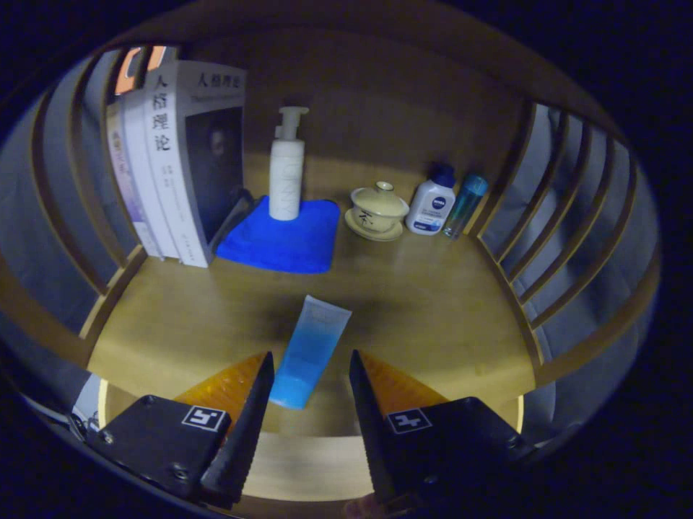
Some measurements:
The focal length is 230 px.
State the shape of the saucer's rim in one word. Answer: Round
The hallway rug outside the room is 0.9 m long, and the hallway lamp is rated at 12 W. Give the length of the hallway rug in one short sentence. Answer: The hallway rug is 0.9 m long.
Of the teal bottle at pixel (465,206) and the back stand upright books at pixel (169,158), which is a longer way from the camera? Answer: The teal bottle.
Depth to the white pump bottle at pixel (288,169), please. Answer: 26 centimeters.
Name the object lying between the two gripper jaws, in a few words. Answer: A blue and white squeeze tube
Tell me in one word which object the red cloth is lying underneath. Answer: Blue
Which of these is closer to the viewer: the wooden countertop at pixel (428,303) or the saucer at pixel (375,236)? Answer: The wooden countertop.
Checking: how far is the teal bottle at pixel (465,206) from the white pump bottle at pixel (288,169)? Answer: 28 centimeters.
